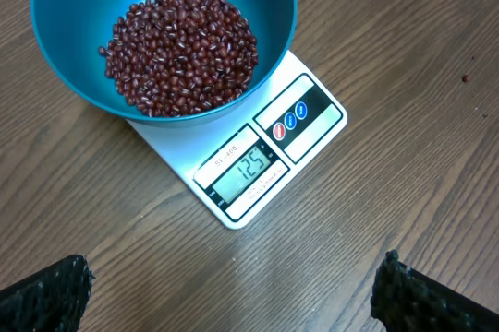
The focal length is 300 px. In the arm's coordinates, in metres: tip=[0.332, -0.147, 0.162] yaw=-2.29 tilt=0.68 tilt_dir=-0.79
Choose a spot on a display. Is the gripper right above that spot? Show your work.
Display: at (247, 166)
Where the gripper would land: (225, 248)
Gap right in the image ~ 0.017 m
Gap up in the image ~ 0.070 m
Image right, in the arm's axes = (cos(yaw), sin(yaw)) = (cos(-2.29), sin(-2.29)) = (-0.659, -0.752)
Image up, in the arm's axes = (-sin(yaw), cos(yaw)) = (0.752, -0.659)
Move = gap right * image right + gap up * image up = 0.017 * (-0.659, -0.752) + 0.070 * (0.752, -0.659) = (0.041, -0.059) m
Goal = tip + move = (0.332, -0.147) + (0.041, -0.059) = (0.373, -0.206) m
Length of the move = sqrt(0.041**2 + (-0.059)**2) = 0.072 m
Lined up (within 0.02 m)? 0.072 >= 0.02, so no
